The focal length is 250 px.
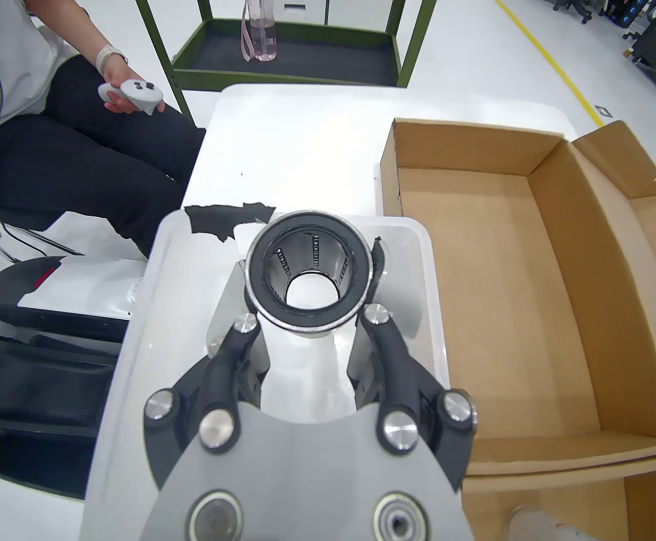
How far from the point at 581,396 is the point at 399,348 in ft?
0.90

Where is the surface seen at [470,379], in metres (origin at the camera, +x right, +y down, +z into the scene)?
(0.134, 0.112, 0.216)

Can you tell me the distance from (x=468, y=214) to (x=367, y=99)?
24.4 cm

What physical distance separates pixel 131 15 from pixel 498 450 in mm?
2892

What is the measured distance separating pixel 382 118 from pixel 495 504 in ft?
1.50

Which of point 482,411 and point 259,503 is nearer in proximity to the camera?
point 259,503

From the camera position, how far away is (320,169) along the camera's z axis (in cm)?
32.4

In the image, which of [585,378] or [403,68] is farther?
[403,68]

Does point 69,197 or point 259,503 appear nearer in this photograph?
point 259,503

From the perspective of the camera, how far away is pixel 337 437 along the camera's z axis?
56mm

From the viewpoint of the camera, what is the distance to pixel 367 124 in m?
0.36

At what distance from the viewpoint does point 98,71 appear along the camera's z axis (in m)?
0.42

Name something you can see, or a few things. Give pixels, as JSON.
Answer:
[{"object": "clear plastic tray", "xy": [423, 303]}, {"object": "steel bearing sleeve", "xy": [308, 251]}]

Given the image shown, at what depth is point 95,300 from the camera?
0.46m

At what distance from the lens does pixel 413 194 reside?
0.30 m

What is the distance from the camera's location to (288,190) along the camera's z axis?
0.31 metres

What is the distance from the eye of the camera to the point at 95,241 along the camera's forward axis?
0.87m

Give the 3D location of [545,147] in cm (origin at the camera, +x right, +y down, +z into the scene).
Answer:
(26.5, -13.2, 27.5)
